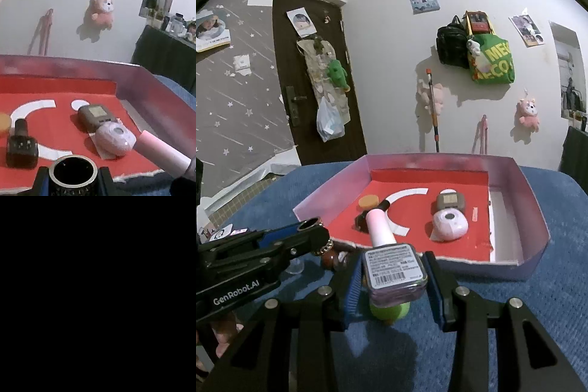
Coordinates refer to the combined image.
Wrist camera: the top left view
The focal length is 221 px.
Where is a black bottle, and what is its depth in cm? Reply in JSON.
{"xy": [21, 147], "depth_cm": 22.7}
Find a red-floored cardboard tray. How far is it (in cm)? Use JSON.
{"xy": [174, 100], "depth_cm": 32.1}
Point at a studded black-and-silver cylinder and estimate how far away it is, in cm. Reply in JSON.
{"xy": [72, 191], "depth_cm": 10.5}
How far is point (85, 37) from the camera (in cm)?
153.4
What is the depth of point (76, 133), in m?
0.305
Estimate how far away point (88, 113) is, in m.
0.317
